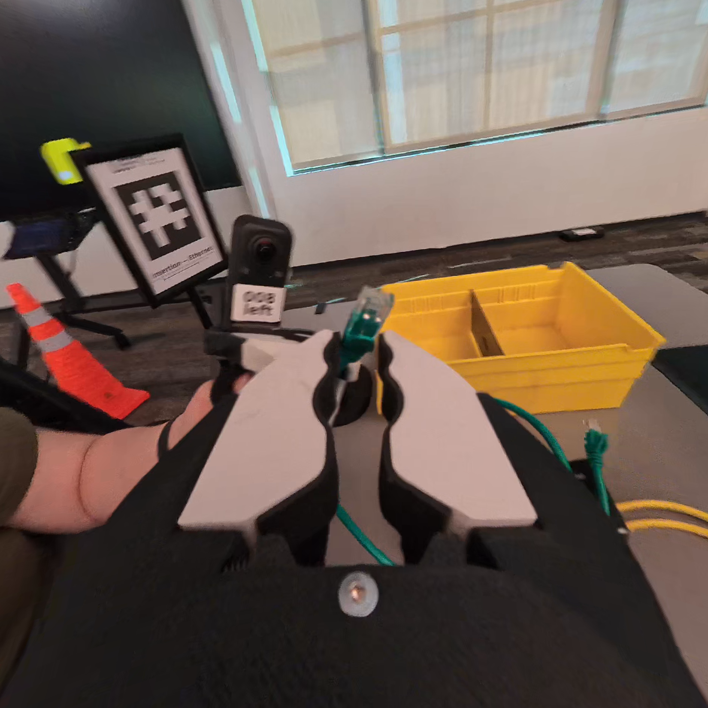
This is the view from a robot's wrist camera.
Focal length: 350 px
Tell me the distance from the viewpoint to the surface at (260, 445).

About 0.08 metres

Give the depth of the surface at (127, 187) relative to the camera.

About 0.70 metres

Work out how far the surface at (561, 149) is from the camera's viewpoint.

About 2.45 metres

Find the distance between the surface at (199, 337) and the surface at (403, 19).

About 2.42 metres

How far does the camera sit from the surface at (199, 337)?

About 2.35 metres

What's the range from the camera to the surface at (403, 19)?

About 2.17 metres

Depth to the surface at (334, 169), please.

About 2.58 metres

